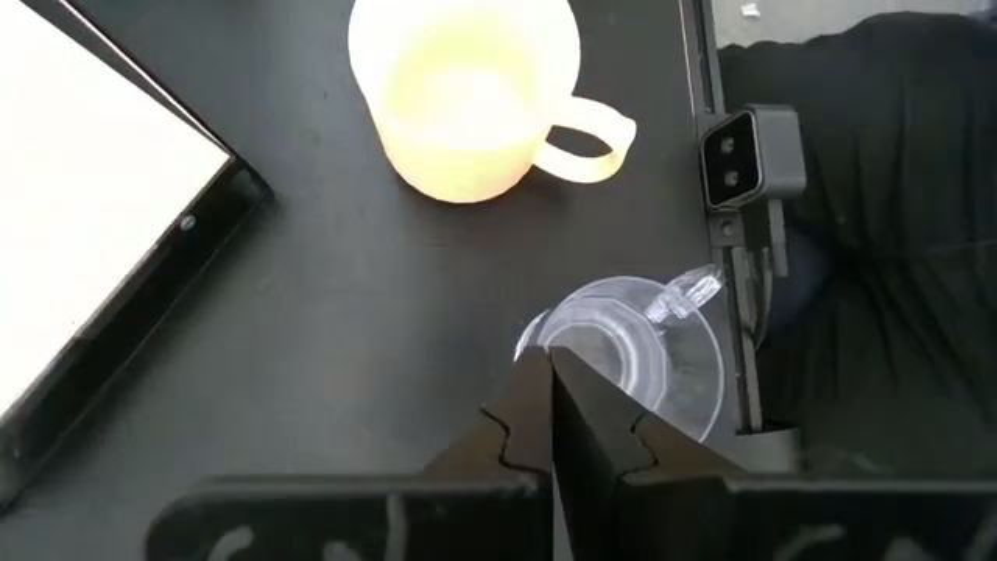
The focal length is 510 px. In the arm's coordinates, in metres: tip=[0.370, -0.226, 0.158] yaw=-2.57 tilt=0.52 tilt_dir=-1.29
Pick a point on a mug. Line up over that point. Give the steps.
Mug: pixel (465, 64)
Where the gripper would land: (474, 367)
Error right in the picture: about -0.011 m
Error up in the picture: about 0.139 m
Picture right, in the arm's axes = (cos(yaw), sin(yaw)) = (cos(-2.57), sin(-2.57)) = (-0.841, -0.541)
Picture up, in the arm's axes = (-sin(yaw), cos(yaw)) = (0.541, -0.841)
Move = error right * picture right + error up * picture up = -0.011 * (-0.841, -0.541) + 0.139 * (0.541, -0.841) = (0.084, -0.111) m
Target = tip + move = (0.370, -0.226) + (0.084, -0.111) = (0.454, -0.337) m
Length of the move = sqrt(0.084^2 + (-0.111)^2) = 0.139 m
Lined up already (within 0.02 m)? 0.139 >= 0.02, so no
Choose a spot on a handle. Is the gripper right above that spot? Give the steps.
Handle: pixel (586, 116)
Where the gripper would land: (474, 367)
Error right in the picture: about 0.035 m
Error up in the picture: about 0.099 m
Picture right, in the arm's axes = (cos(yaw), sin(yaw)) = (cos(-2.57), sin(-2.57)) = (-0.841, -0.541)
Picture up, in the arm's axes = (-sin(yaw), cos(yaw)) = (0.541, -0.841)
Move = error right * picture right + error up * picture up = 0.035 * (-0.841, -0.541) + 0.099 * (0.541, -0.841) = (0.024, -0.102) m
Target = tip + move = (0.370, -0.226) + (0.024, -0.102) = (0.394, -0.328) m
Length of the move = sqrt(0.024^2 + (-0.102)^2) = 0.105 m
Lined up (within 0.02 m)? 0.105 >= 0.02, so no
